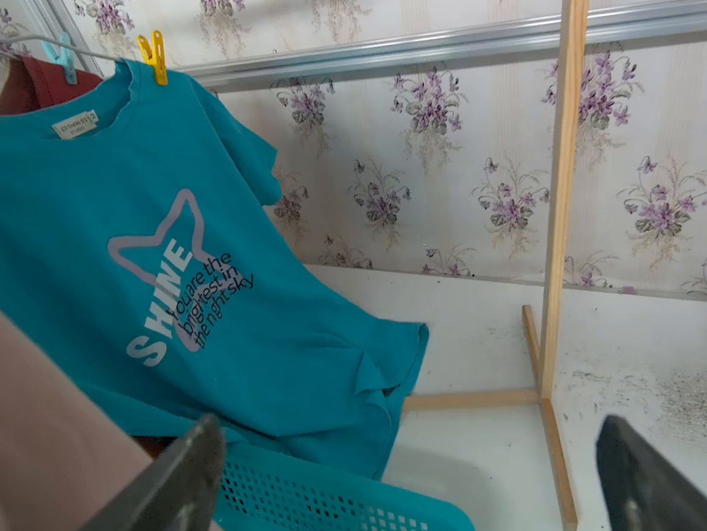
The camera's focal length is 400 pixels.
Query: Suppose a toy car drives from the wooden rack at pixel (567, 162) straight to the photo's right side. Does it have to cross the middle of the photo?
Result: No.
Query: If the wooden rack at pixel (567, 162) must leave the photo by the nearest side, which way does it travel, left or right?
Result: Right.
